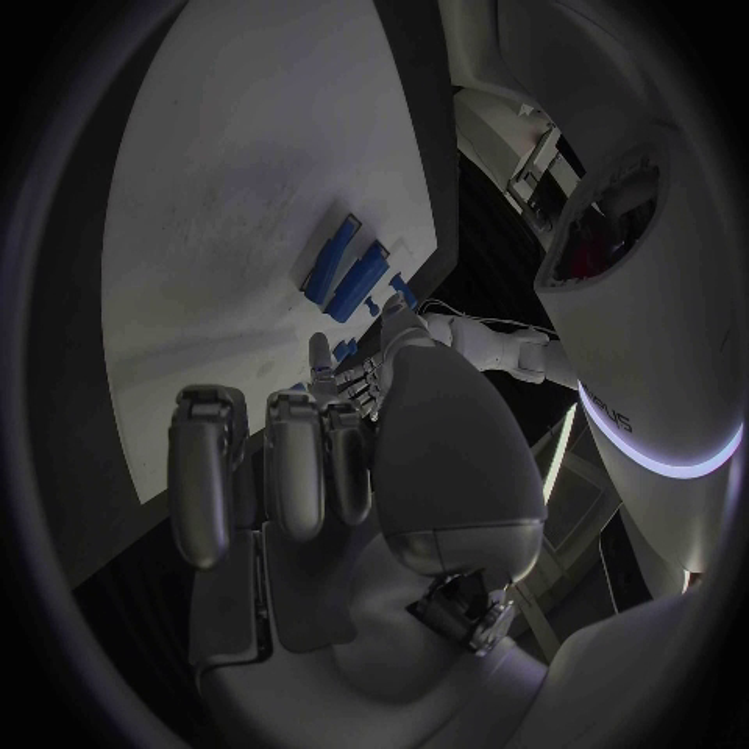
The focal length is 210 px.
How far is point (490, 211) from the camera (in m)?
1.00
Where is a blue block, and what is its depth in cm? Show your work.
Position in the image: (358, 284)
Edges: (346, 273), (370, 291)
Apparent span = √((370 - 346)² + (291 - 273)²) = 30 px
Real span ≈ 2.3 cm
Depth = focal length × real span / apparent span = 210 × 2.3 / 30 = 16.1 cm
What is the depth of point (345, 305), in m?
0.17
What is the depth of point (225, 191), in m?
0.06
